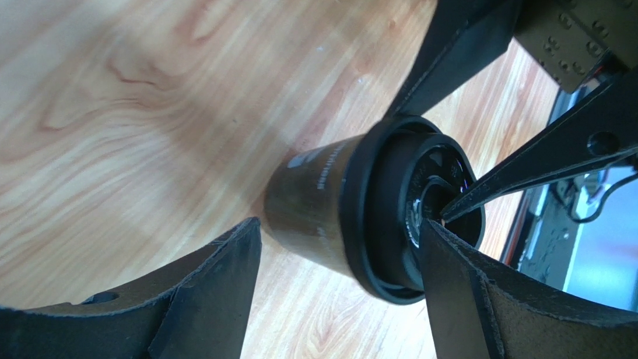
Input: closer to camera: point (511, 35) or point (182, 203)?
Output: point (511, 35)
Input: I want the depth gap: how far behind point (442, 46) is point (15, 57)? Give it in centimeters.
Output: 2.4 centimetres
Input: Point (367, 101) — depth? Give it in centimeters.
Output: 29.0 centimetres
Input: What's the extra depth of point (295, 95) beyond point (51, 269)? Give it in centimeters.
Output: 7.7 centimetres
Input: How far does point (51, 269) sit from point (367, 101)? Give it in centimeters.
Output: 21.9 centimetres
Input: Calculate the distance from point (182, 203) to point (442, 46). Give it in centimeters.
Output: 15.2 centimetres
